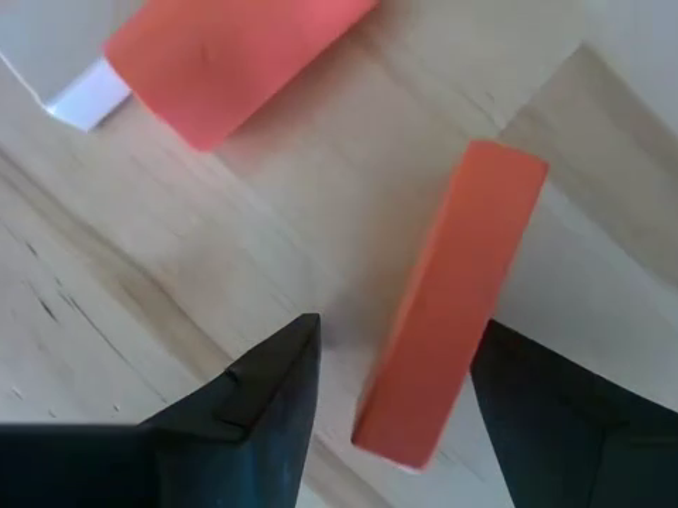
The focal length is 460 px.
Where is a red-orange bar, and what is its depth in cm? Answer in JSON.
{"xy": [448, 304], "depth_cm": 8.4}
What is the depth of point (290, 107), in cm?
11.0
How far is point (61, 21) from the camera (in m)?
0.10
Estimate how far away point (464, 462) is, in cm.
10.5
